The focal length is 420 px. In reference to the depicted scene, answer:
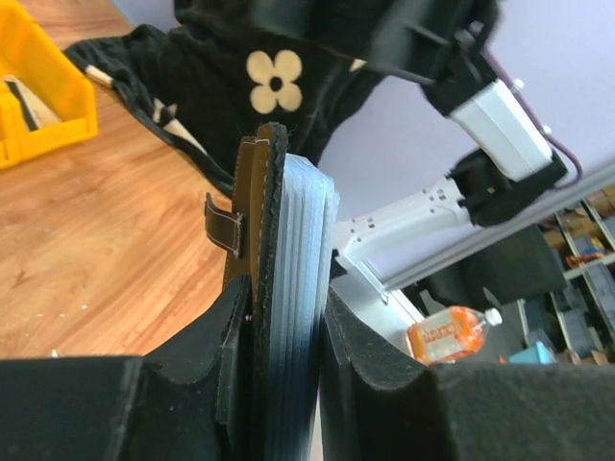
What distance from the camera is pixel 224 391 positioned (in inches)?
2.98

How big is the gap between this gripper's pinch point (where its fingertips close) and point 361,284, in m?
0.821

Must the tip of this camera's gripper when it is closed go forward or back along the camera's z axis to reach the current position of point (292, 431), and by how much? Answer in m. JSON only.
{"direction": "back", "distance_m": 0.045}

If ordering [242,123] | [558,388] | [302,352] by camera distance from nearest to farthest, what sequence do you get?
[558,388] → [302,352] → [242,123]

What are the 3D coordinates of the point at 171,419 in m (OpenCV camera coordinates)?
(-0.016, 0.022, 0.047)

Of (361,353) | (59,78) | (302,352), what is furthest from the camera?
(59,78)

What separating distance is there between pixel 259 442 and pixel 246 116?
0.625 metres

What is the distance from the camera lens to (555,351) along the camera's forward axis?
449.0 centimetres

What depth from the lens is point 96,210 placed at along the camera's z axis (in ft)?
1.746

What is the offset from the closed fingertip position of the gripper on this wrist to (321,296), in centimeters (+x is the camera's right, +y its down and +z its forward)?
(1.0, -0.3, -4.2)

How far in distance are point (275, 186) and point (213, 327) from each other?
0.119ft

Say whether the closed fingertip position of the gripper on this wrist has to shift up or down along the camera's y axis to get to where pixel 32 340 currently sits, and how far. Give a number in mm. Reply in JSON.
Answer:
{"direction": "down", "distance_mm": 91}

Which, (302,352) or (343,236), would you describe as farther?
(343,236)

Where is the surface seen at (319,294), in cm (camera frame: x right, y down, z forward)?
(0.3, 1.6, 10.7)

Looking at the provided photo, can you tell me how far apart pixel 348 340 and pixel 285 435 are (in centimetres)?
3.3

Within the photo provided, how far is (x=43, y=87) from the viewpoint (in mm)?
538

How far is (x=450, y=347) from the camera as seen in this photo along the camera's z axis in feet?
2.921

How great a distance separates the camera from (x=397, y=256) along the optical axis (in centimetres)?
97.9

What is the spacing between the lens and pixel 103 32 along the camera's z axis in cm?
72.0

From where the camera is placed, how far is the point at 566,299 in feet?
15.880

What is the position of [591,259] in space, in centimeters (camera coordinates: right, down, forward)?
(328.7, 34.0, 489.1)

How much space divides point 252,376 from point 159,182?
1.939ft

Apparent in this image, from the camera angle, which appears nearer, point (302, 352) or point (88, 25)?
point (302, 352)

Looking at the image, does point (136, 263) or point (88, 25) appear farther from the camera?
point (88, 25)

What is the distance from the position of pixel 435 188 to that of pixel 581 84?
0.377 m

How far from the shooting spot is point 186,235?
628 mm

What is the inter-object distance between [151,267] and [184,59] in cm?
34.2
